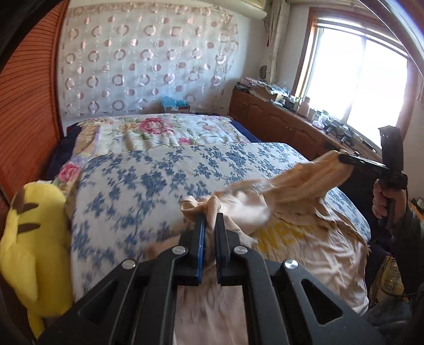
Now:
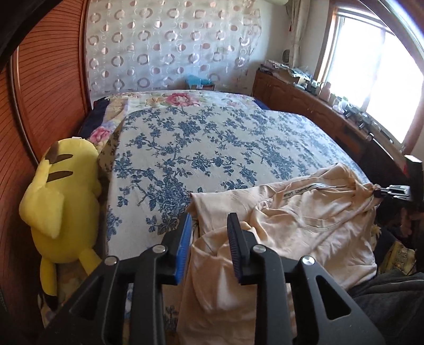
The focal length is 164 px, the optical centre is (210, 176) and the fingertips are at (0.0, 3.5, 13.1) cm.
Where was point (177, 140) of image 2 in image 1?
[139, 205]
